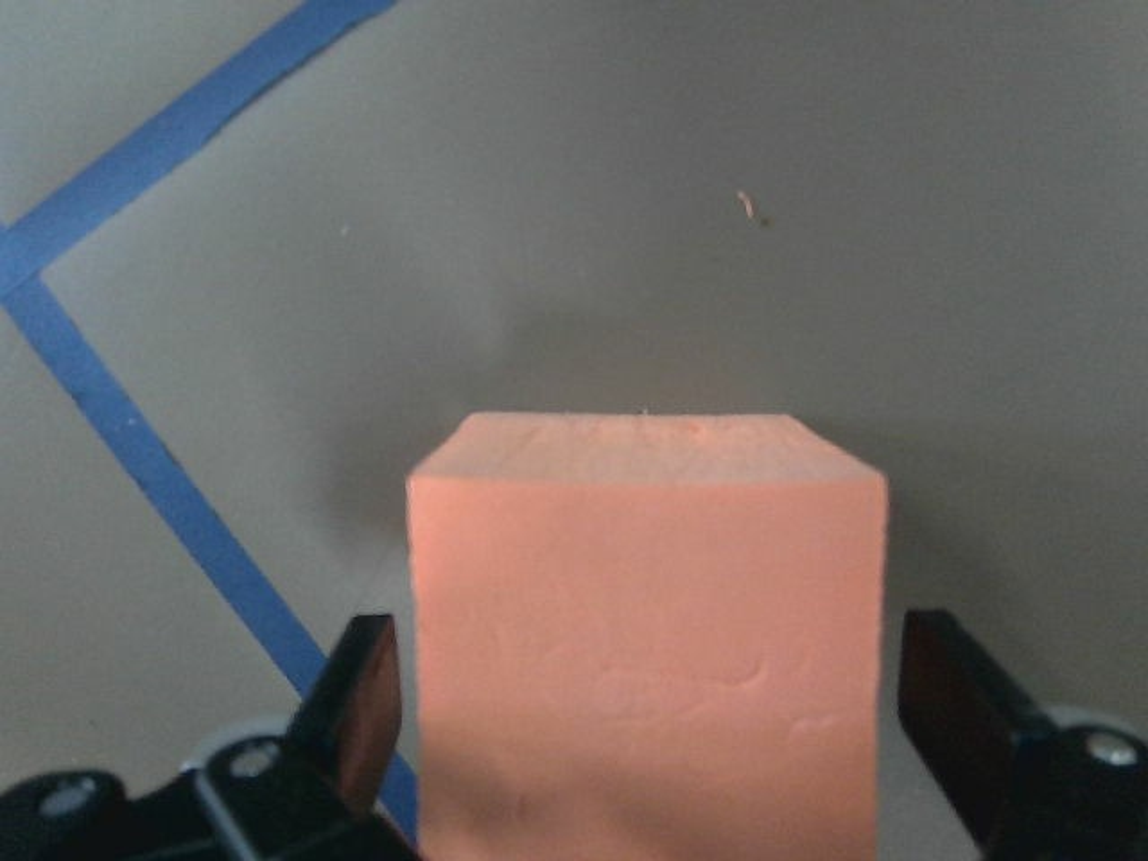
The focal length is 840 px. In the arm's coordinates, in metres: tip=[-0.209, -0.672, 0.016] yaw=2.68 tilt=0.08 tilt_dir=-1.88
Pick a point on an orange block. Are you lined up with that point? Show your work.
Orange block: pixel (648, 591)
Spot straight below the gripper: (649, 631)
Gap right in the picture ≈ -0.002 m
Gap up in the picture ≈ 0.024 m
Picture right, in the arm's axes = (cos(yaw), sin(yaw)) = (cos(2.68), sin(2.68)) = (-0.895, 0.445)
Picture up, in the arm's axes = (-sin(yaw), cos(yaw)) = (-0.445, -0.895)
Move = gap right × picture right + gap up × picture up = -0.002 × (-0.895, 0.445) + 0.024 × (-0.445, -0.895) = (-0.009, -0.022) m
Goal = tip + move = (-0.209, -0.672) + (-0.009, -0.022) = (-0.218, -0.694) m
Length of the move = √((-0.009)² + (-0.022)²) = 0.024 m
Lined up (within 0.02 m)? 0.024 ≥ 0.02, so no
